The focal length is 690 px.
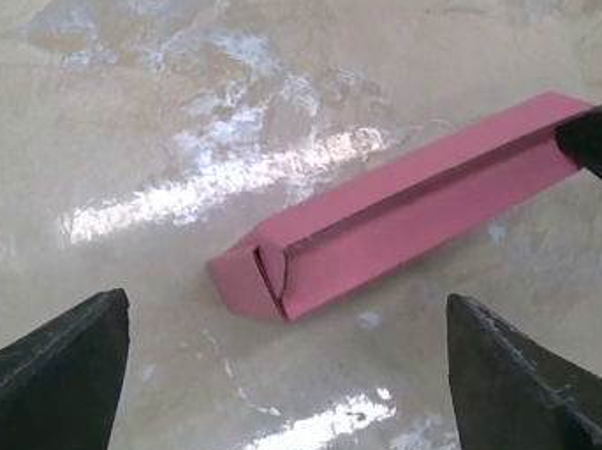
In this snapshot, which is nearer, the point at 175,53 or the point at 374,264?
the point at 374,264

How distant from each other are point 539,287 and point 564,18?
14.5 cm

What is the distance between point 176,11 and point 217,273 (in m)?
0.117

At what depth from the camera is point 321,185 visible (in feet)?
0.999

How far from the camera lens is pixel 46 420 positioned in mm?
105

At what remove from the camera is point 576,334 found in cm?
32.9

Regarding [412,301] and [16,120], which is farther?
[412,301]

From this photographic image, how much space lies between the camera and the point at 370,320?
30.1cm

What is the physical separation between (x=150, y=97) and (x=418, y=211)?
0.425ft

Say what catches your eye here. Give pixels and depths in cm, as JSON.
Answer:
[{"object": "box", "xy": [409, 210], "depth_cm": 22.6}]

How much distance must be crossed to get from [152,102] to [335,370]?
0.449ft

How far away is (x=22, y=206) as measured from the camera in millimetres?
270

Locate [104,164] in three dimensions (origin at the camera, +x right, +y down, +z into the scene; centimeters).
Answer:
(-8.0, -2.5, 28.0)

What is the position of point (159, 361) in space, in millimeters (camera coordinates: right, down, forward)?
(-56, 54, 275)

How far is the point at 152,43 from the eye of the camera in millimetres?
293

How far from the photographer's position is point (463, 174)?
23.3 centimetres

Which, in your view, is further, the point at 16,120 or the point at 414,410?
the point at 414,410

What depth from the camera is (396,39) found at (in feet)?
1.068
